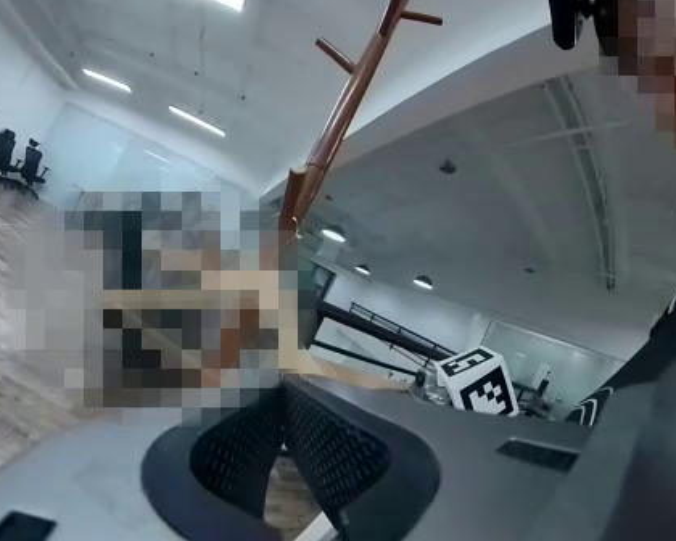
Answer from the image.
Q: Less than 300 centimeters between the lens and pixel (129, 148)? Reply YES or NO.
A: NO
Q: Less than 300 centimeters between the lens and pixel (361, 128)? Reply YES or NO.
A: YES
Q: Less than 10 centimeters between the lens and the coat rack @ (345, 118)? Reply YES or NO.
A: NO
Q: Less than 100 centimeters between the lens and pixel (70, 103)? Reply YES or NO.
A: NO
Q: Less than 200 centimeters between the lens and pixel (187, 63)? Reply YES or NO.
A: NO
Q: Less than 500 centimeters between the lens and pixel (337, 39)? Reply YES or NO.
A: YES
